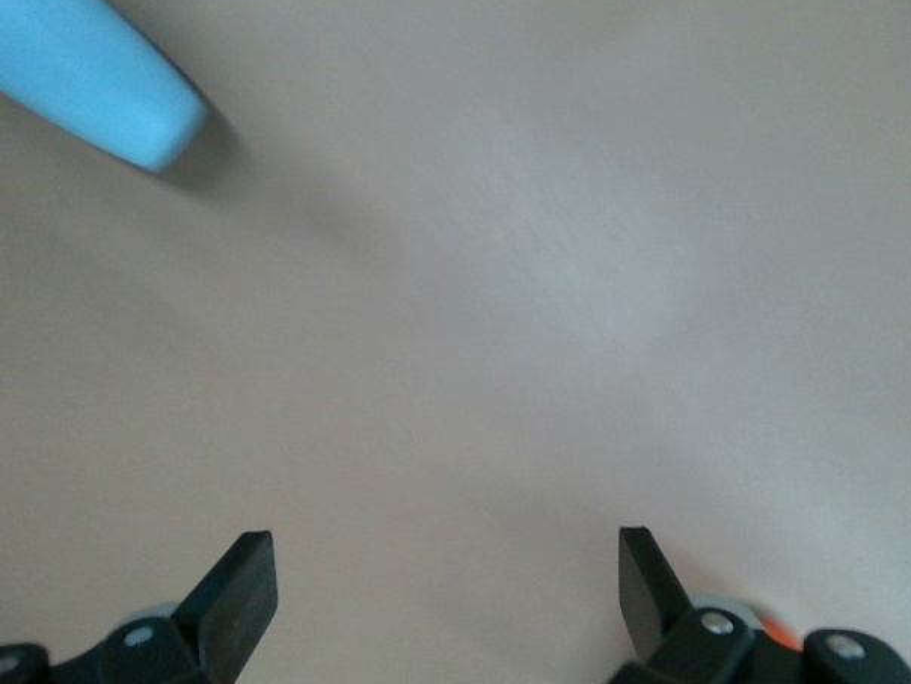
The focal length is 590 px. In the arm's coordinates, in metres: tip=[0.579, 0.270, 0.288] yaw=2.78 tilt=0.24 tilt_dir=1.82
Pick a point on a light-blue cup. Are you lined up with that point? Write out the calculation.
Light-blue cup: pixel (76, 64)
Spot straight below the gripper: (413, 287)
Error right in the picture ≈ -0.169 m
Error up in the picture ≈ 0.145 m
Picture right, in the arm's axes = (cos(yaw), sin(yaw)) = (cos(2.78), sin(2.78)) = (-0.935, 0.354)
Picture up, in the arm's axes = (-sin(yaw), cos(yaw)) = (-0.354, -0.935)
Move = error right · picture right + error up · picture up = -0.169 · (-0.935, 0.354) + 0.145 · (-0.354, -0.935) = (0.107, -0.195) m
Target = tip + move = (0.579, 0.270) + (0.107, -0.195) = (0.686, 0.075) m
Length of the move = √(0.107² + (-0.195)²) = 0.222 m
Lined up (within 0.02 m)? 0.222 ≥ 0.02, so no
